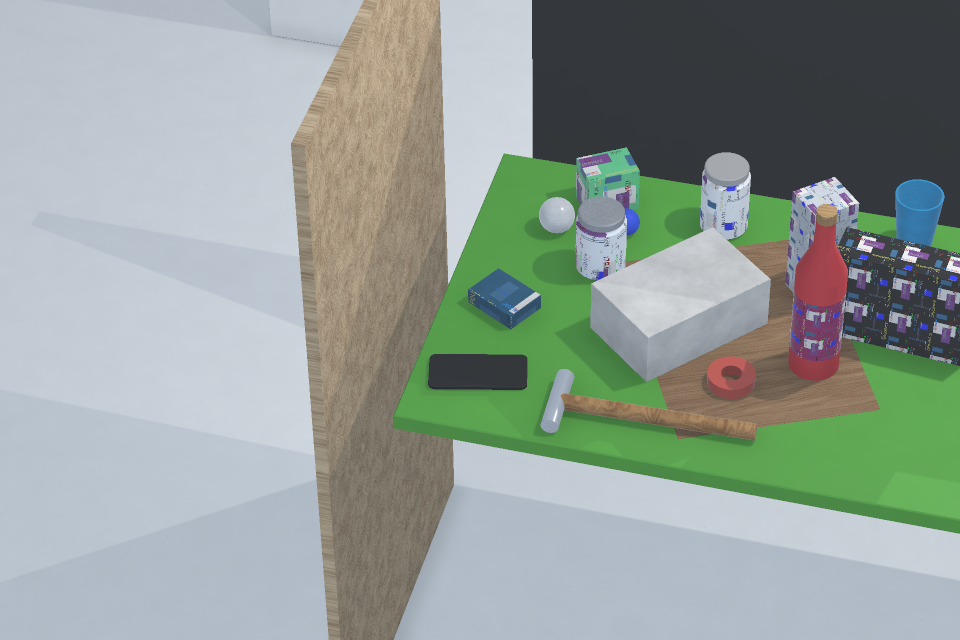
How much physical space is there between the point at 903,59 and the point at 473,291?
81.8cm

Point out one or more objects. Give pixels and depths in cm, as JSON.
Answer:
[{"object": "cup", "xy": [918, 211], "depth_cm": 437.8}, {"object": "jar", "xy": [600, 237], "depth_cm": 436.2}]

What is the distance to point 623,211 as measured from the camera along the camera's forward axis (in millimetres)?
4375

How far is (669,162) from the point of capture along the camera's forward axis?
4875mm

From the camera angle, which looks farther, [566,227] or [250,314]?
[250,314]

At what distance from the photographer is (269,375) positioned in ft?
17.93

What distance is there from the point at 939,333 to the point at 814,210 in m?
0.26

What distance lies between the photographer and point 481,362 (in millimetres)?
4288

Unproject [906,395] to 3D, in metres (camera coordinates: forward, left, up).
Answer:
(4.235, -0.632, -0.112)

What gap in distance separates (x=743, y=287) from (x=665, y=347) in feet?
0.51

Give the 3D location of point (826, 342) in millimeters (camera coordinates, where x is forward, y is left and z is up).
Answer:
(4209, -510, -33)

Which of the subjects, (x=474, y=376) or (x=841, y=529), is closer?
(x=474, y=376)

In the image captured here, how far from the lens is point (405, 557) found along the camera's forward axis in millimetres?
4953

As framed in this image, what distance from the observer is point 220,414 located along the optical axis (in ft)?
17.68

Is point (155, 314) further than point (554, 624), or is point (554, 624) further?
point (155, 314)

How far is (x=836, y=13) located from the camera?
15.009ft

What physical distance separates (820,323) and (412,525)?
3.461 feet

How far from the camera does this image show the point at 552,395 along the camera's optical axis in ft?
13.82
